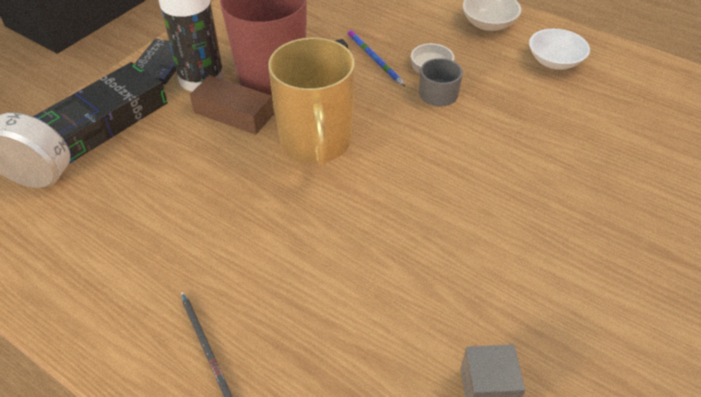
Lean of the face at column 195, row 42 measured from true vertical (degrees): 0
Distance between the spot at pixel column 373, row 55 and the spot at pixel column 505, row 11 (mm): 219
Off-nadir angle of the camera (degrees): 42
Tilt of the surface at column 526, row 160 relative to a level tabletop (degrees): 0
